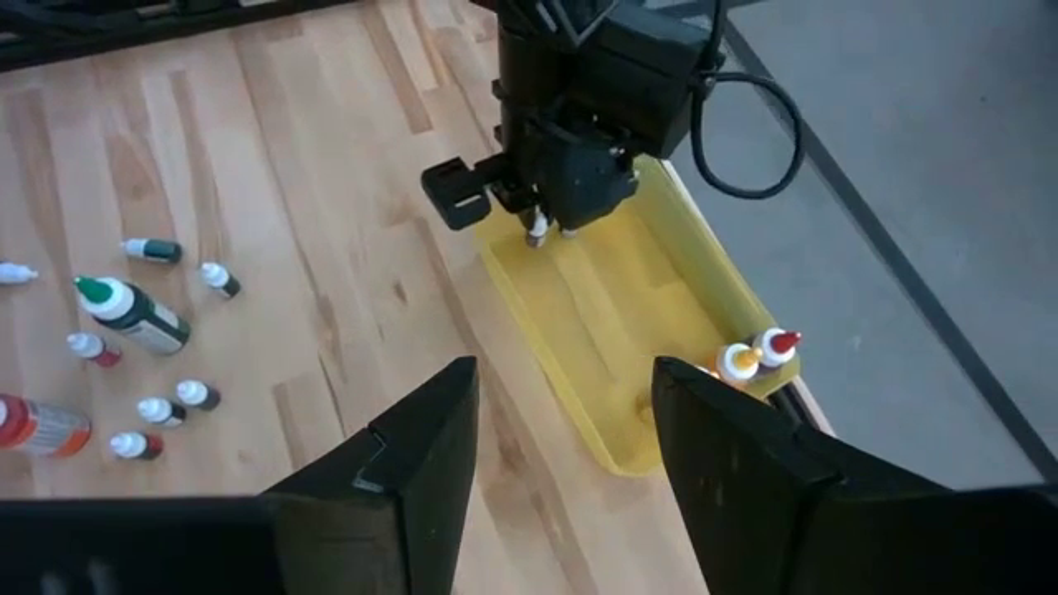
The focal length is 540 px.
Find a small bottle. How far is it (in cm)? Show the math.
Pixel: (86, 344)
Edge pixels: (69, 337), (118, 360)
Apparent size = √((118 − 69)² + (360 − 337)²) = 54 px
Actual size ≈ 4.0 cm
Distance from the camera = focal length × actual size / apparent size = 540 × 4.0 / 54 = 40.0 cm
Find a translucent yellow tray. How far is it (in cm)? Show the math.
Pixel: (630, 295)
Edge pixels: (541, 361), (721, 247)
Apparent size = √((721 − 541)² + (361 − 247)²) = 213 px
Actual size ≈ 20.0 cm
Distance from the camera = focal length × actual size / apparent size = 540 × 20.0 / 213 = 50.7 cm
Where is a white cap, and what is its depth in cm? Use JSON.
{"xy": [129, 440], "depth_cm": 38.8}
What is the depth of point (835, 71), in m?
1.90
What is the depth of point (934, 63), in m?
1.98
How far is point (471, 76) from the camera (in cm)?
60.3
